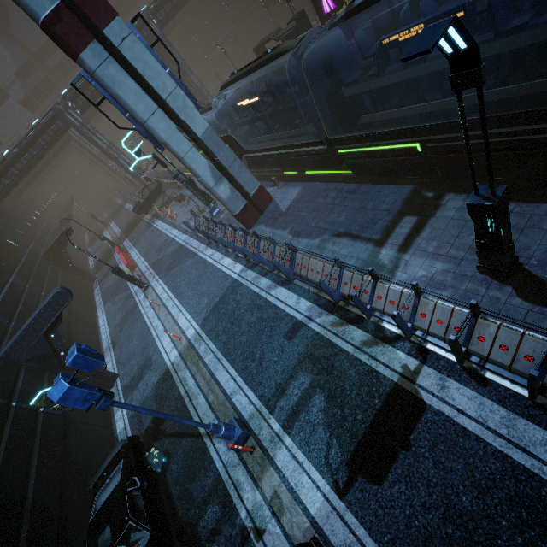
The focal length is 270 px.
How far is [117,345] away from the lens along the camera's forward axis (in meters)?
16.9

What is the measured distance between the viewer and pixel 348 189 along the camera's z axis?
11.6m

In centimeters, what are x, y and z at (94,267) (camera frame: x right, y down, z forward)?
(-2093, -65, 3197)

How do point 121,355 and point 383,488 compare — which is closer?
point 383,488

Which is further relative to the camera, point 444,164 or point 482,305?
point 444,164

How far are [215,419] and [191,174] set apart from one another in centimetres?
2949

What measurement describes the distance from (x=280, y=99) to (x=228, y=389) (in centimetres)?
1137

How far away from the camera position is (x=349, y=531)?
560 cm

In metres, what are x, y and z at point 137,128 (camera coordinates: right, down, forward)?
(-5.39, -5.73, 10.81)

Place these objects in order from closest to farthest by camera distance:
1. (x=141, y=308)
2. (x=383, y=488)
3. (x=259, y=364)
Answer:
(x=383, y=488) < (x=259, y=364) < (x=141, y=308)

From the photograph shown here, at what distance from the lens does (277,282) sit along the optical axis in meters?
11.1

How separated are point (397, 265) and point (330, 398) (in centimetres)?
431

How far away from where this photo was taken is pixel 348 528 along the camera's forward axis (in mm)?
5625

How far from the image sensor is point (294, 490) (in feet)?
21.8

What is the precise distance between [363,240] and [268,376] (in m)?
5.61

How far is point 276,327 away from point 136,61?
1095 cm

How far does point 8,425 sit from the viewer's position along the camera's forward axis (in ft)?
30.2

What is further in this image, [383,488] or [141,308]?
[141,308]

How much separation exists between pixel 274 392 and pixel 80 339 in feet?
50.2

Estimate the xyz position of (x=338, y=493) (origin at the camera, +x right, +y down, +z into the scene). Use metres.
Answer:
(1.44, 4.86, 6.04)

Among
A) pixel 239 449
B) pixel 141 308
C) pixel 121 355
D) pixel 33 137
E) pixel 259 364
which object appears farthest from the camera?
pixel 33 137

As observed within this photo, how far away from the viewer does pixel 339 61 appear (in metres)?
8.43

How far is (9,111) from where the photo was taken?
53531 millimetres
